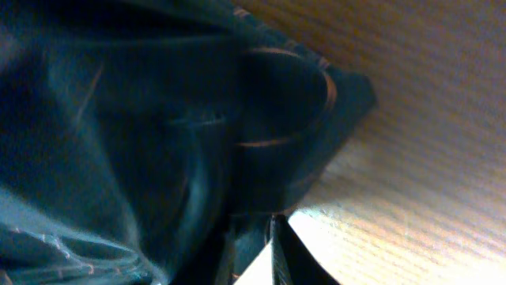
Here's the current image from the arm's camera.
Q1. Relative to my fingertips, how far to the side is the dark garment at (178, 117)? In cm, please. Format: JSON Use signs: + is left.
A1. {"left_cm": 2.3}

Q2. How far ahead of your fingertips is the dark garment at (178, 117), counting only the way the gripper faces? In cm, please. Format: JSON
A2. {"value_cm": 0.7}

